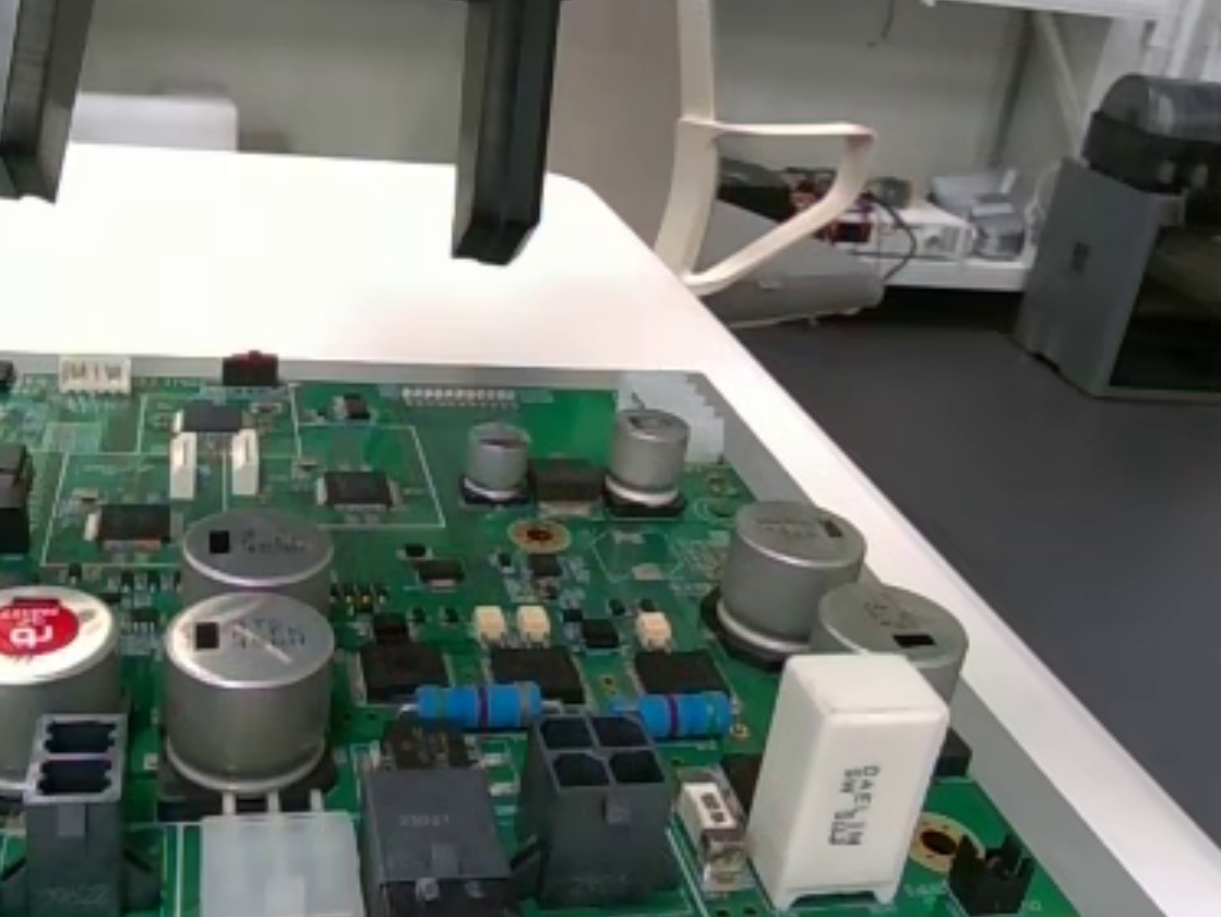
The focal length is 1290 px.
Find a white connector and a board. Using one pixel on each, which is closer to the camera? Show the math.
White connector: pixel (266, 905), depth ≈ 11.2 cm
Board: pixel (83, 453), depth ≈ 20.6 cm
Compare the depths: 11.2 < 20.6
Answer: white connector
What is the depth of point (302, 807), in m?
0.136
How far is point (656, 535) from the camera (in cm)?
20.3
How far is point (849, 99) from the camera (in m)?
3.537
